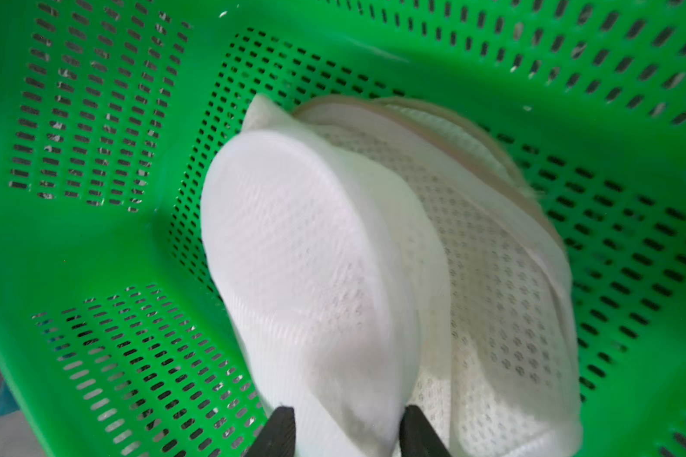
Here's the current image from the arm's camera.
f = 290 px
Compute the x-y correction (tool frame, no approach) needed to point the gripper at the green basket at x=622, y=89. Roughly is fine.
Right: 98 mm, then up: 91 mm
How far is the green basket at x=622, y=89 from me, looking through this camera? Roughly is fine.
Approx. 106 mm
